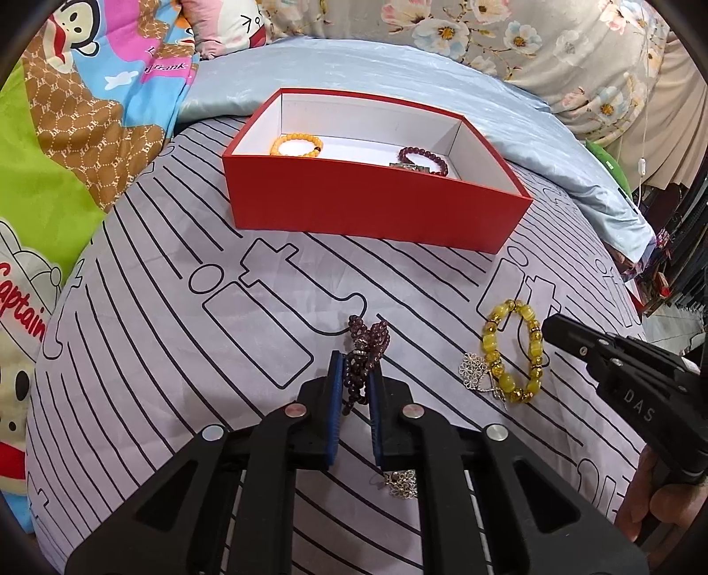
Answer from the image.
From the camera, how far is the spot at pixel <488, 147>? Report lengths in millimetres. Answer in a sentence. From the lens, the spot at pixel <488, 147> is about 227 mm away.
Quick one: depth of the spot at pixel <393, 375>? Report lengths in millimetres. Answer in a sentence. In camera coordinates, the spot at pixel <393, 375> has a depth of 152 mm.
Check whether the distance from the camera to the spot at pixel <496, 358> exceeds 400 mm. Nope
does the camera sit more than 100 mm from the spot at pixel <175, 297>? Yep
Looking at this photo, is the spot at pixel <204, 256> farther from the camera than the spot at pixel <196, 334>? Yep
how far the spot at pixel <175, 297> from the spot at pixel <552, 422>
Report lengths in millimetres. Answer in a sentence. The spot at pixel <175, 297> and the spot at pixel <552, 422> sit about 281 mm from each other.
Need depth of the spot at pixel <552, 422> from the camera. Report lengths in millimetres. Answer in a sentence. Along the camera's viewing axis, the spot at pixel <552, 422> is 141 mm out.
